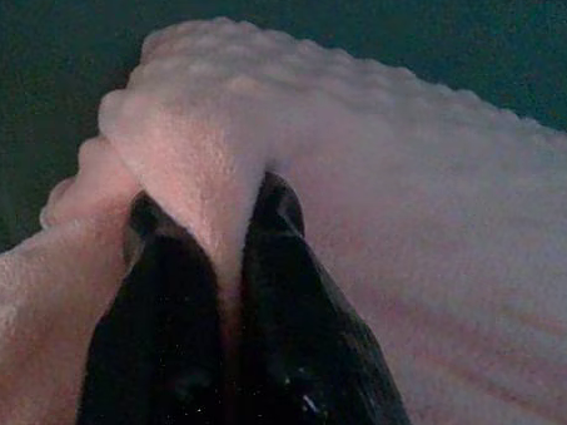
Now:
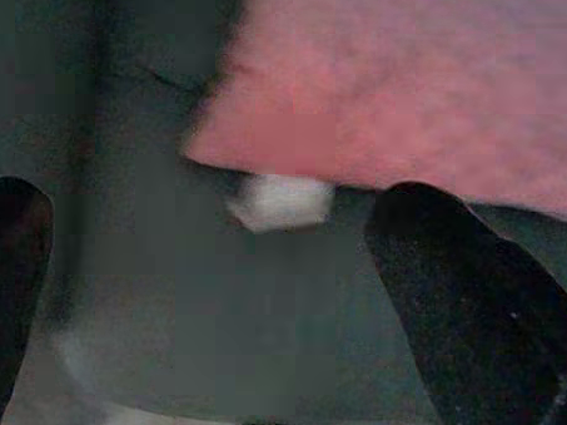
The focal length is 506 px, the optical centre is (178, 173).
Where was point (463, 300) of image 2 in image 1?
on the gripper
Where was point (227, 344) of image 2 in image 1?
out of view
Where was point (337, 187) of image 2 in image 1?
out of view
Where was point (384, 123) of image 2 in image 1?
out of view
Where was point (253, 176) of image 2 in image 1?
out of view
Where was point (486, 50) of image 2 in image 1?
out of view
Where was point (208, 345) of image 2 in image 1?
out of view
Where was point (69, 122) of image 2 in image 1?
out of view
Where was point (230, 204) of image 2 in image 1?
out of view
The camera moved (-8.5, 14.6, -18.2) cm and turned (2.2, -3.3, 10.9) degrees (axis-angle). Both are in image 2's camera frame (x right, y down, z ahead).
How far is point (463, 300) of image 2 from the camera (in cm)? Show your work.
Same point in image 1: it moves with the camera, so can't triangulate
Estimated depth ≈ 7.3 cm
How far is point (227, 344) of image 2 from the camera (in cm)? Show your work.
Same point in image 1: out of view, so can't triangulate
Estimated depth ≈ 33.7 cm
